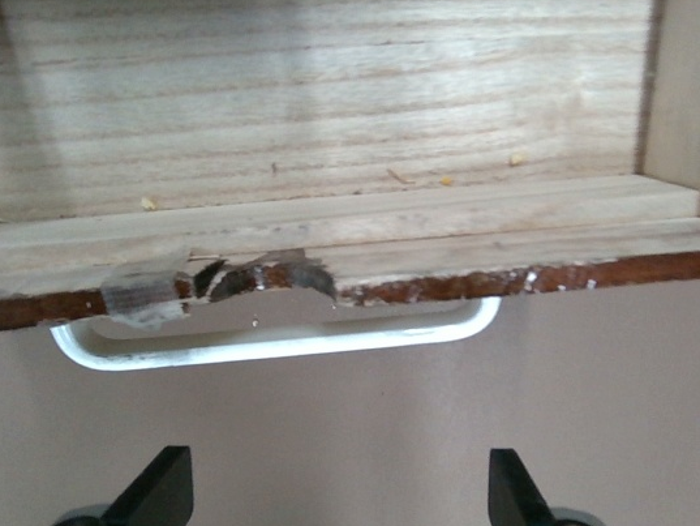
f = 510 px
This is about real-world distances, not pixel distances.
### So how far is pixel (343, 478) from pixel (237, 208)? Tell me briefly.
As the crow flies, pixel (343, 478) to pixel (237, 208) is 244 millimeters.

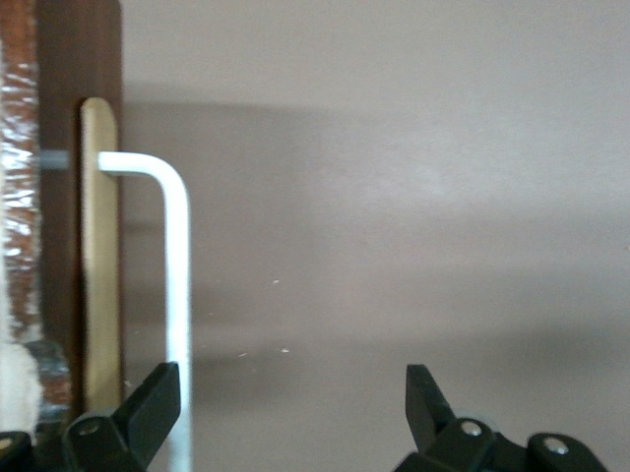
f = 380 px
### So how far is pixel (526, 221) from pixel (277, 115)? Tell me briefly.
As the crow flies, pixel (526, 221) to pixel (277, 115) is 227 millimeters.

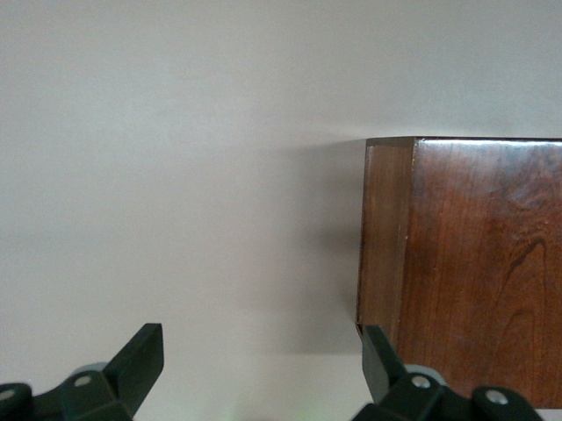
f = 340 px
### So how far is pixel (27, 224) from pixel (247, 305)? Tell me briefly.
As the crow flies, pixel (27, 224) to pixel (247, 305) is 417 millimeters.

